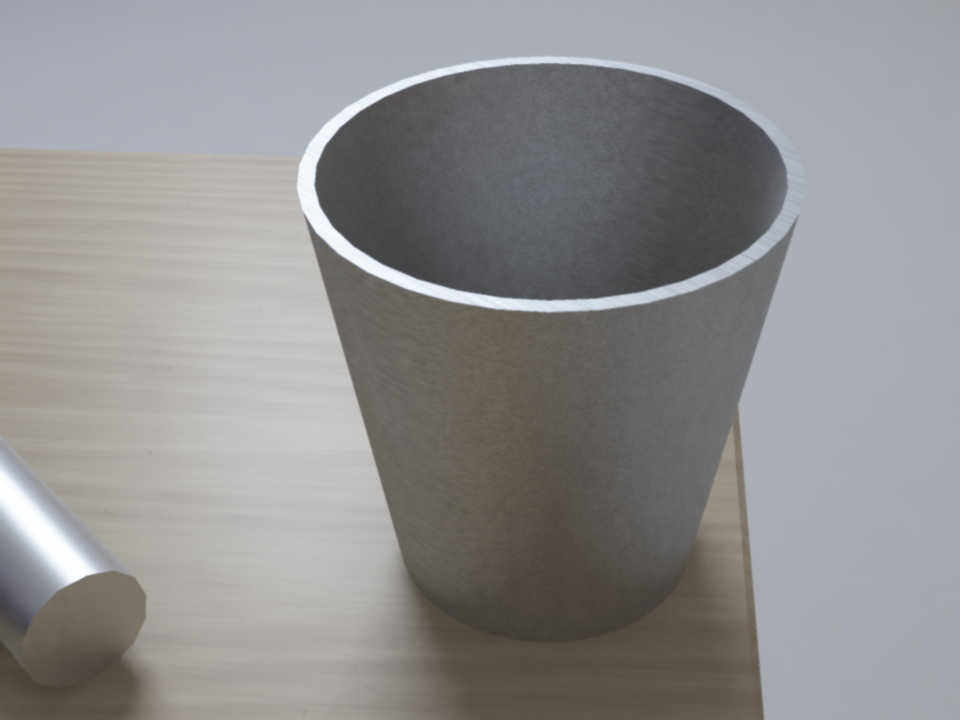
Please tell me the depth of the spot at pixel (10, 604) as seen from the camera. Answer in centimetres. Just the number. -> 27.2
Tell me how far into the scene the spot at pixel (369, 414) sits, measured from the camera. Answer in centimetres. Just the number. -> 27.0
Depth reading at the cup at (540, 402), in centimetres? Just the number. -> 23.9
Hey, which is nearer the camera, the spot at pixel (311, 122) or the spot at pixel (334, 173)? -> spot at pixel (334, 173)
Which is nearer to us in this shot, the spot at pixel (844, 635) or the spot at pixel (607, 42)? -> spot at pixel (844, 635)
